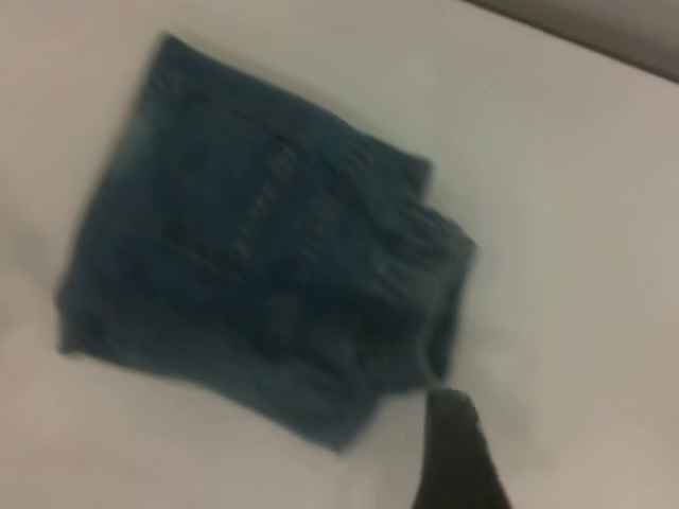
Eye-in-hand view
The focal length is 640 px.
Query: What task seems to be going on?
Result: Folding or handling clothing
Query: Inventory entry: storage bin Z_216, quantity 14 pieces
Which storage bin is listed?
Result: Bin Z_216
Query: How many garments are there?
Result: There is one garment.
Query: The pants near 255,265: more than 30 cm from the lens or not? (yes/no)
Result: yes
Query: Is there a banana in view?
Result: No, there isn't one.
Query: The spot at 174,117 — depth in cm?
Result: Roughly 47.1 cm from the viewpoint.
